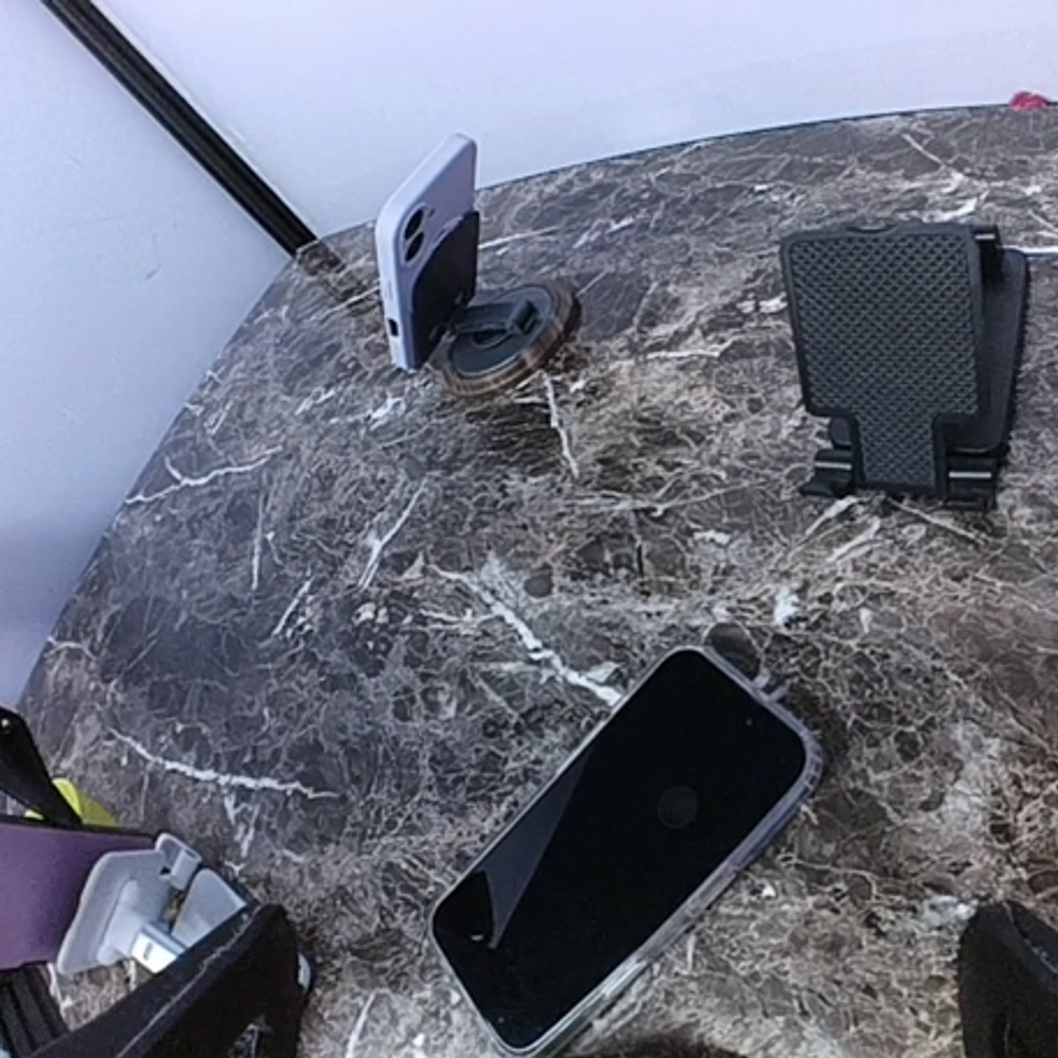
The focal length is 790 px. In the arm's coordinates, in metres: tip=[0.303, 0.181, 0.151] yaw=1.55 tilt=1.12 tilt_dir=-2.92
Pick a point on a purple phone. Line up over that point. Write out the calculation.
Purple phone: at (8, 878)
Going straight down, the gripper lands at: (858, 996)
Offset right in the image ≈ -0.287 m
Offset up in the image ≈ 0.019 m
Image right, in the arm's axes = (cos(yaw), sin(yaw)) = (cos(1.55), sin(1.55)) = (0.021, 1.000)
Image up, in the arm's axes = (-sin(yaw), cos(yaw)) = (-1.000, 0.021)
Move = offset right × image right + offset up × image up = -0.287 × (0.021, 1.000) + 0.019 × (-1.000, 0.021) = (-0.025, -0.287) m
Goal = tip + move = (0.303, 0.181) + (-0.025, -0.287) = (0.278, -0.106) m
Distance to move = √((-0.025)² + (-0.287)²) = 0.288 m
Lined up before moving (within 0.02 m)? 0.288 ≥ 0.02, so no
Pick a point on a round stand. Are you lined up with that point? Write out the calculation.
Round stand: at (505, 336)
Going straight down, the gripper lands at: (858, 996)
Offset right in the image ≈ -0.144 m
Offset up in the image ≈ 0.348 m
Image right, in the arm's axes = (cos(yaw), sin(yaw)) = (cos(1.55), sin(1.55)) = (0.021, 1.000)
Image up, in the arm's axes = (-sin(yaw), cos(yaw)) = (-1.000, 0.021)
Move = offset right × image right + offset up × image up = -0.144 × (0.021, 1.000) + 0.348 × (-1.000, 0.021) = (-0.351, -0.137) m
Goal = tip + move = (0.303, 0.181) + (-0.351, -0.137) = (-0.048, 0.044) m
Distance to move = √((-0.351)² + (-0.137)²) = 0.377 m
Lined up (within 0.02 m)? 0.377 ≥ 0.02, so no
